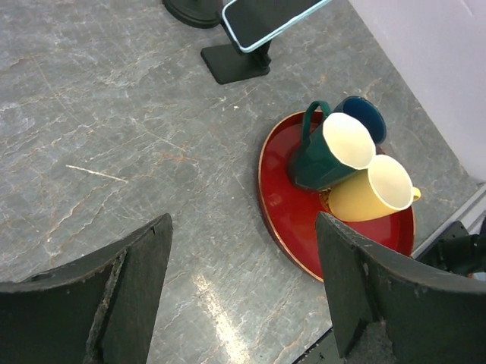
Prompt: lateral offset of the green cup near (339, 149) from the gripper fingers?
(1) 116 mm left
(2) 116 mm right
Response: (2)

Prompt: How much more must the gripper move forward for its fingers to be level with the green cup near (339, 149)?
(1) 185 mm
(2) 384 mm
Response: (1)

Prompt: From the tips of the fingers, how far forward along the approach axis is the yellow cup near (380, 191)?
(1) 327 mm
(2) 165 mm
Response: (2)

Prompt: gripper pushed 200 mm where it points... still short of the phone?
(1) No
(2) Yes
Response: (2)

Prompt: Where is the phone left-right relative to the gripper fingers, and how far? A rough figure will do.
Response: 12 mm right

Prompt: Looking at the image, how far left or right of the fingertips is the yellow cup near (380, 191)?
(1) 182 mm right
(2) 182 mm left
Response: (1)

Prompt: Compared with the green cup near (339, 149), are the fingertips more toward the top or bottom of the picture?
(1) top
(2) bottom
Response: (2)

